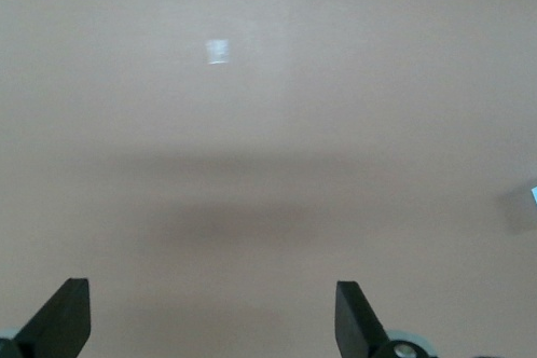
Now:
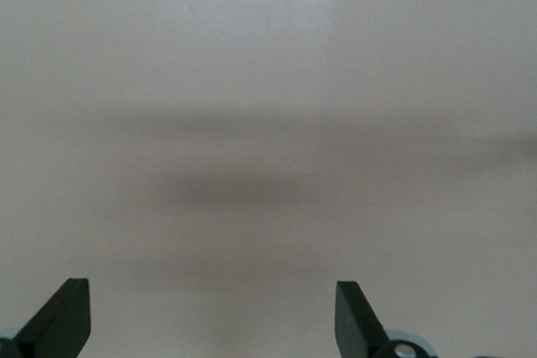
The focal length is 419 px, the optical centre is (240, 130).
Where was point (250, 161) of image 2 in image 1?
[213, 222]
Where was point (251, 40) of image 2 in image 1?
[211, 105]
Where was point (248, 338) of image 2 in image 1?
out of view
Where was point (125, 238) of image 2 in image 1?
hidden
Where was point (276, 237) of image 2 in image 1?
[241, 300]
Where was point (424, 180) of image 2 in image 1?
[386, 239]
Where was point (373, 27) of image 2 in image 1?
[328, 91]
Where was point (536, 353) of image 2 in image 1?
out of view
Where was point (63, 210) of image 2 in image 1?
[25, 275]
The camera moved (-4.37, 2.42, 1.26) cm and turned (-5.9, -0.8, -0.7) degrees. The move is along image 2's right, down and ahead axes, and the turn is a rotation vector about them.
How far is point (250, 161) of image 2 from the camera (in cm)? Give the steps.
In image 1: (213, 222)
Lens distortion: small
With the camera's turn undone = (213, 222) rotated by (5.9, 0.8, 0.7) degrees = (218, 177)
Shift in x = 218 − 250 = -32 px
Pixels from centre = 218 − 240 = -22 px
Depth = (focal length × move right − pixels from centre × move ahead) ÷ shift = (419 × (-4.37) − (-22) × 1.26) ÷ (-32) = (-1831.03 − (-27.72)) ÷ (-32) = -1803.31 ÷ (-32) = 56.4 cm
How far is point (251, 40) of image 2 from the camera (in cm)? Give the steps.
In image 1: (211, 105)
Lens distortion: small
With the camera's turn undone = (211, 105) rotated by (5.9, 0.8, 0.7) degrees = (217, 61)
Shift in x = 217 − 251 = -34 px
Pixels from centre = 217 − 240 = -23 px
Depth = (focal length × move right − pixels from centre × move ahead) ÷ shift = (419 × (-4.37) − (-23) × 1.26) ÷ (-34) = (-1831.03 − (-28.98)) ÷ (-34) = -1802.05 ÷ (-34) = 53.0 cm
